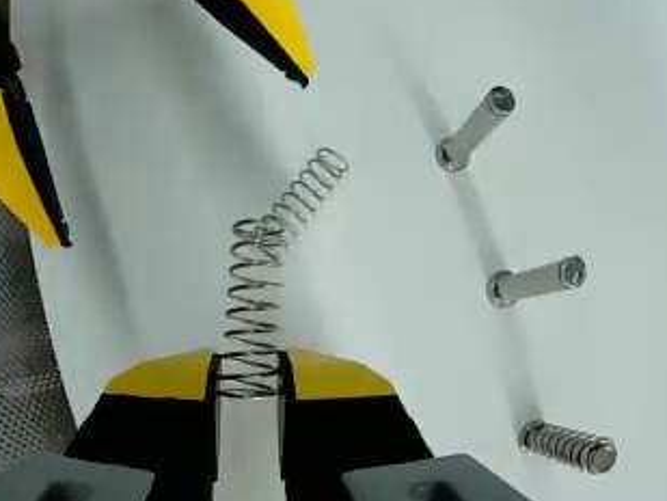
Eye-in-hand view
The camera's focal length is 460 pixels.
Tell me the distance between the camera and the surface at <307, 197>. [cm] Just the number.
20.1
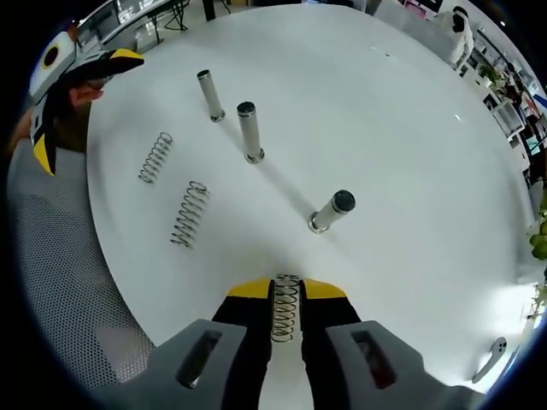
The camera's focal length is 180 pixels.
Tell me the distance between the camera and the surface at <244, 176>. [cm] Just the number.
14.3
